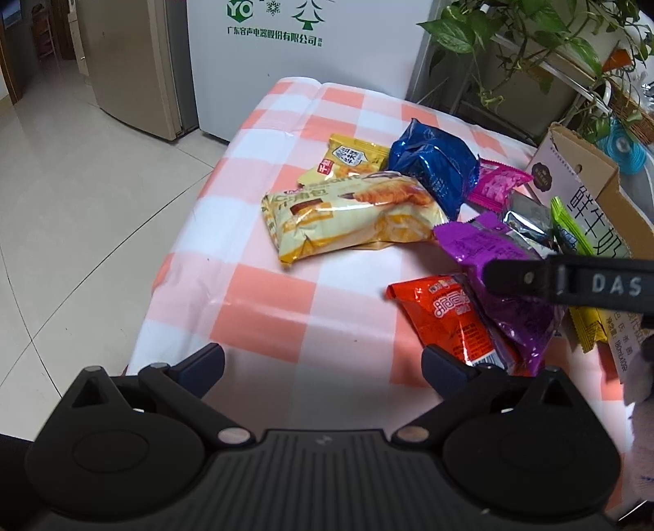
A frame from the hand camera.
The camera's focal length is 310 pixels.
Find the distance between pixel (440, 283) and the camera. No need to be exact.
0.17 m.
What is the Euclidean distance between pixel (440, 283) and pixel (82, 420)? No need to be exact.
0.18 m.
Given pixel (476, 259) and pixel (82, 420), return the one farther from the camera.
Pixel (476, 259).
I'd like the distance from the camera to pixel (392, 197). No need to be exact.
0.17 m.
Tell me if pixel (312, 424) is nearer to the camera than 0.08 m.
No.
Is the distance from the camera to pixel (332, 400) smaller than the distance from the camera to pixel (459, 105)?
Yes.
